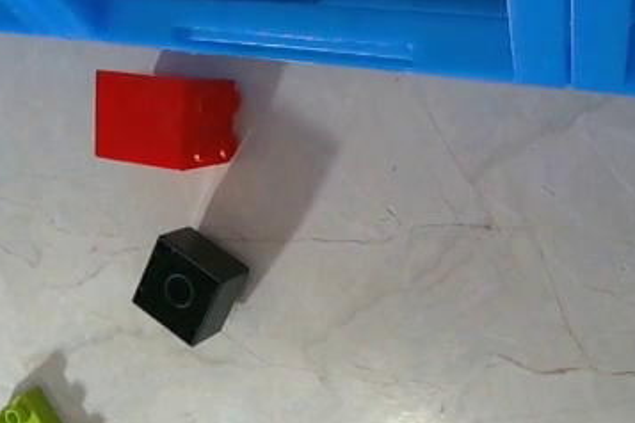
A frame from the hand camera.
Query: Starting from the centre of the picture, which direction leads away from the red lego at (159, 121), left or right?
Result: Right.
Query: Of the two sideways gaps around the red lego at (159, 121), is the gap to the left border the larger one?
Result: No.
